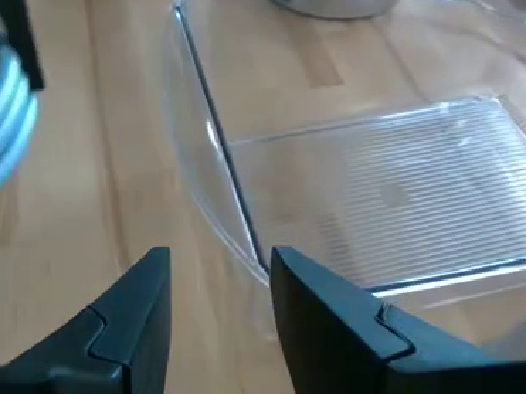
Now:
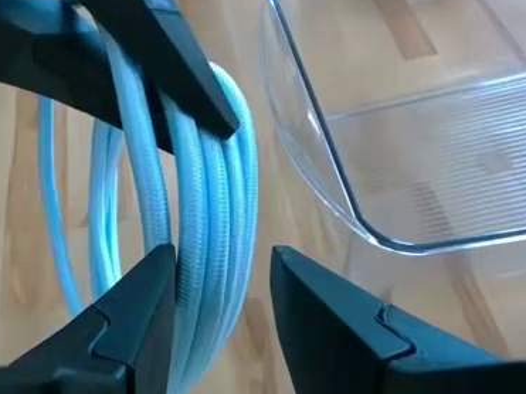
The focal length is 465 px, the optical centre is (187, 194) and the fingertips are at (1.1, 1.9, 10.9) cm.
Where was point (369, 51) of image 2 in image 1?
[277, 77]
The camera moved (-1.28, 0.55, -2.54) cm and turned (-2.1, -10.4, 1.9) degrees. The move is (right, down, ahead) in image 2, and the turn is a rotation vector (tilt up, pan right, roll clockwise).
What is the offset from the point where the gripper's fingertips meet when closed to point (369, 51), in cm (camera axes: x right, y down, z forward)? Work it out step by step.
Match in image 1: (277, 77)
Lens distortion: small
Without the rotation = (277, 77) rotated by (2.1, 10.4, -1.9) degrees = (366, 47)
Parallax in y = 47 − 51 = -4 px, too small to triangulate
Depth by eye ≈ 32.2 cm
Right of the camera = (x − centre x) × depth ÷ focal length = (369 − 187) × 32.2 ÷ 465 = 12.6 cm
Down from the camera = (y − centre y) × depth ÷ focal length = (51 − 194) × 32.2 ÷ 465 = -9.9 cm
Offset = (right, down, depth) − fingertips = (12.6, -9.9, 32.2) − (1.1, 1.9, 10.9) = (11.5, -11.8, 21.3) cm
Between the fingers? no
